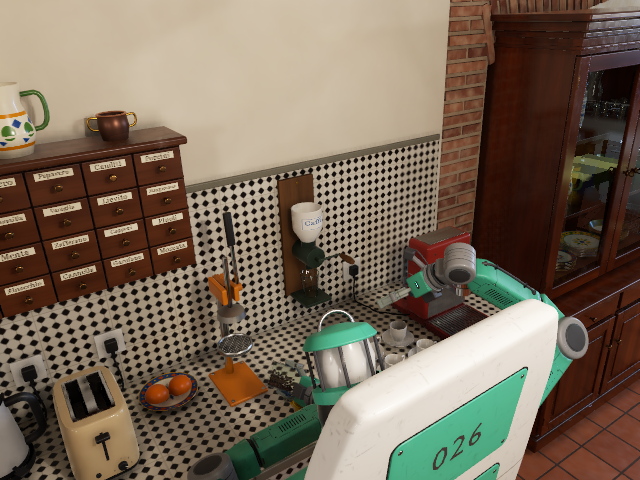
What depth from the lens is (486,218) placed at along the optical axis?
2.440 m

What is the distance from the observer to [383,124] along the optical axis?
77.72 inches

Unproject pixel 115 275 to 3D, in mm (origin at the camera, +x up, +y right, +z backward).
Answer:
(-96, -552, -1408)

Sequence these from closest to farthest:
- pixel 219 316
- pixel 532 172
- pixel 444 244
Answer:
pixel 219 316, pixel 444 244, pixel 532 172

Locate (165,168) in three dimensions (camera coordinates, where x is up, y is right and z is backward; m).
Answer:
(0.185, -0.401, -1.353)

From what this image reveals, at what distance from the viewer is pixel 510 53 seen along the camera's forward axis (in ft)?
6.943

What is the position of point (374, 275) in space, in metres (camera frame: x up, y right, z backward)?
(-0.150, 0.230, -2.204)

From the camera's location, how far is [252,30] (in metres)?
1.576

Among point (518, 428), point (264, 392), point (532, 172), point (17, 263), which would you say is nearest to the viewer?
point (518, 428)

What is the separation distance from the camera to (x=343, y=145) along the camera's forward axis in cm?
190.3

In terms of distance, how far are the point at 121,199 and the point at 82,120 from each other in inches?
9.94

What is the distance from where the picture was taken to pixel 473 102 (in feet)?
7.238

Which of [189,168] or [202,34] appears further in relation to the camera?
[189,168]

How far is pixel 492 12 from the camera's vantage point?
209.7 centimetres

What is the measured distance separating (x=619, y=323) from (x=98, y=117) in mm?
2521

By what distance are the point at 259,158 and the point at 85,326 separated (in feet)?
2.468

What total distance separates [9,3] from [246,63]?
627 millimetres

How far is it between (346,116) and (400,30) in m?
0.367

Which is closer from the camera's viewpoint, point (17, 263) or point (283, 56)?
point (17, 263)

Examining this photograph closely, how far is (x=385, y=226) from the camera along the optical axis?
7.042 feet

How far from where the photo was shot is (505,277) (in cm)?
120.8

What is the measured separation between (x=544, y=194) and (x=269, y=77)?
4.052 ft

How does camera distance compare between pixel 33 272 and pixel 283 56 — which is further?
pixel 283 56
